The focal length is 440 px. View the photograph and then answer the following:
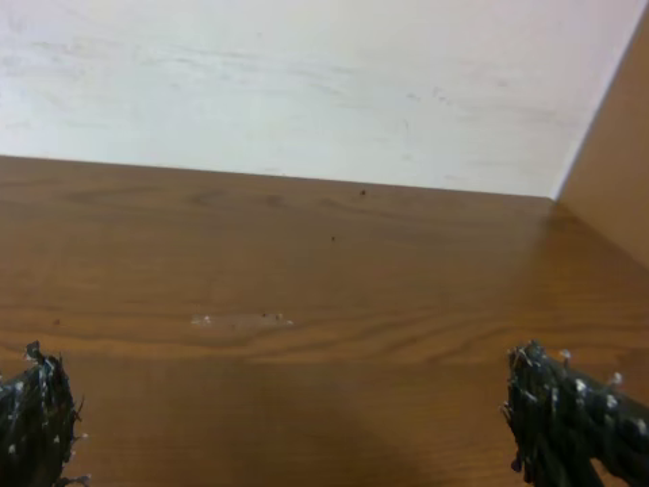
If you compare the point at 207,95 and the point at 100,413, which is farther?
the point at 207,95

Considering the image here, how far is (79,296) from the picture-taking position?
34.1 centimetres

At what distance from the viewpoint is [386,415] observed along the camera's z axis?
30.2 cm

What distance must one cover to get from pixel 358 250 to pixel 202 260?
16.9 cm

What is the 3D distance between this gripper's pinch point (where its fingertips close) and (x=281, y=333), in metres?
0.260

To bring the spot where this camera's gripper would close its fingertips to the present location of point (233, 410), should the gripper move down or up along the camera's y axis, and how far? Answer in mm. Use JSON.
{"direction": "down", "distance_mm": 74}

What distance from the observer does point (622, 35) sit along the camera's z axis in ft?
2.005

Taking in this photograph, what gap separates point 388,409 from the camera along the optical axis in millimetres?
307

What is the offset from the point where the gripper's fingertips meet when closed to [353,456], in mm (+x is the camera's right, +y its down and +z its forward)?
(27, 96, 177)

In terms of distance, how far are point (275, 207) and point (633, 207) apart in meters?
0.456

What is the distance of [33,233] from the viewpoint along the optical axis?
1.318 feet

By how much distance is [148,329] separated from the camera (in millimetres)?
325

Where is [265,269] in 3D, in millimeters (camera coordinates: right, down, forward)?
(-57, 25, 421)

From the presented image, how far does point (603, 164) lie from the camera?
2.096ft

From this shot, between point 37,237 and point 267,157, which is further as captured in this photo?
point 267,157

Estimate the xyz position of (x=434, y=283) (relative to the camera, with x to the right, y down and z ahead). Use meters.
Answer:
(0.109, 0.040, 0.454)

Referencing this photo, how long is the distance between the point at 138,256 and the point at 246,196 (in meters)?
0.179

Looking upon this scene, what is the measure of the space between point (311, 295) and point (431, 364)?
4.58 inches

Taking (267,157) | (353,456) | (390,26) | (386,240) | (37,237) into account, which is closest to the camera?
(353,456)

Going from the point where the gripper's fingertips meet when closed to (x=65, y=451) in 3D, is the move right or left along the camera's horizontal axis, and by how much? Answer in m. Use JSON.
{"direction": "left", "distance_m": 0.044}

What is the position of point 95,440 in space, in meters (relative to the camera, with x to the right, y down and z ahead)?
(-0.134, 0.115, 0.244)

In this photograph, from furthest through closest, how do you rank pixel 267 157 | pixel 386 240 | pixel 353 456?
1. pixel 267 157
2. pixel 386 240
3. pixel 353 456

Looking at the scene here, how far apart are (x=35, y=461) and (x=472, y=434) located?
0.944 ft

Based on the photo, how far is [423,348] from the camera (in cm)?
36.7

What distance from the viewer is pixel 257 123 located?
22.50 inches

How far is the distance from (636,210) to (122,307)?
2.017 feet
